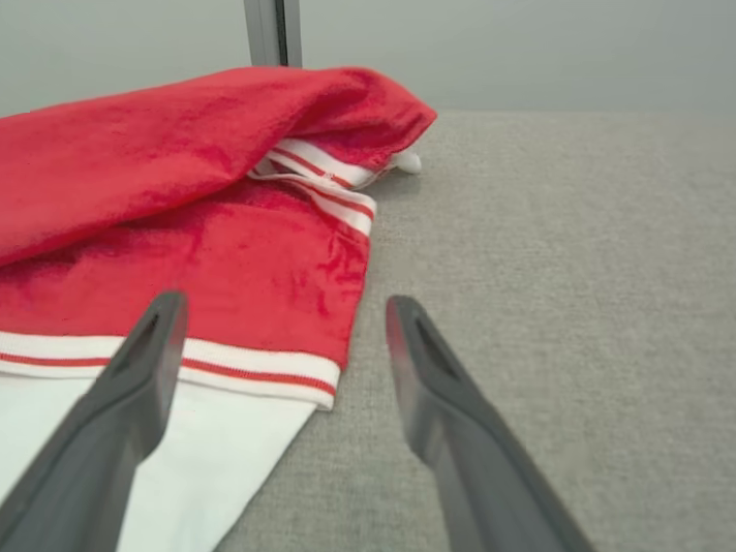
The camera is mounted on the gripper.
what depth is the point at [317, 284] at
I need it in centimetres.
20.3cm
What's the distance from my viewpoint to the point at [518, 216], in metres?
0.260m
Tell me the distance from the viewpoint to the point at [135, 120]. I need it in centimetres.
23.5cm
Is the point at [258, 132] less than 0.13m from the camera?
no
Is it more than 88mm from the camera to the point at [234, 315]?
yes
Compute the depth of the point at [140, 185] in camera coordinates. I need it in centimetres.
21.7cm
